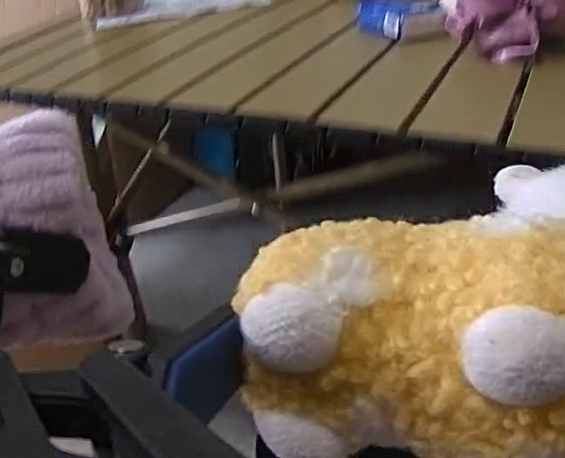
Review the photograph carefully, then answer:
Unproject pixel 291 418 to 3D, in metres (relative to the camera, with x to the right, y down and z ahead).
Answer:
(0.000, 0.037, 0.123)

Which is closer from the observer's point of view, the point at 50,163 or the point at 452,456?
the point at 452,456

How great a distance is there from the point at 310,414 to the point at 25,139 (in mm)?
134

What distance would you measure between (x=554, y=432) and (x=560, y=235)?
0.124ft

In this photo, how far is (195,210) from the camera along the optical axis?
131.9 cm

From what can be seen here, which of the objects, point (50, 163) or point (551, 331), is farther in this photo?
point (50, 163)

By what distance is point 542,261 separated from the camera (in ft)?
0.356

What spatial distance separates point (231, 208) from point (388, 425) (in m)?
1.212

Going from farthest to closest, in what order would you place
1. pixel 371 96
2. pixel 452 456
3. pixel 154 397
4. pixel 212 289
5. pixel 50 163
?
1. pixel 212 289
2. pixel 371 96
3. pixel 50 163
4. pixel 452 456
5. pixel 154 397

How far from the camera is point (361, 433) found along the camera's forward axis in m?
0.119

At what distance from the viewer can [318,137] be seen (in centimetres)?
40.5

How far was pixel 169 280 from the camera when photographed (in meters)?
1.142

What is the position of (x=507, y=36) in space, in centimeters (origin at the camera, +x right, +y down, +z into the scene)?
(17.1, -14.9, 46.5)

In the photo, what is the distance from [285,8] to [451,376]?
65.2 centimetres

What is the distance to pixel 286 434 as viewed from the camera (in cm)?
12.5

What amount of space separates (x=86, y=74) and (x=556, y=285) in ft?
1.664

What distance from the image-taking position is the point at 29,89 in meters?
0.526

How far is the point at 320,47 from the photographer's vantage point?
55.0 centimetres

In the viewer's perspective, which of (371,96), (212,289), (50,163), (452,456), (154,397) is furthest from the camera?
(212,289)

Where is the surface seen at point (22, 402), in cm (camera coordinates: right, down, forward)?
(-3.6, 2.4, 8.2)

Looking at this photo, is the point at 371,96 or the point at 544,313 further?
the point at 371,96

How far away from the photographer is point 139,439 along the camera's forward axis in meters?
0.075

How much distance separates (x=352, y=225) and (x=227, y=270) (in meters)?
1.025
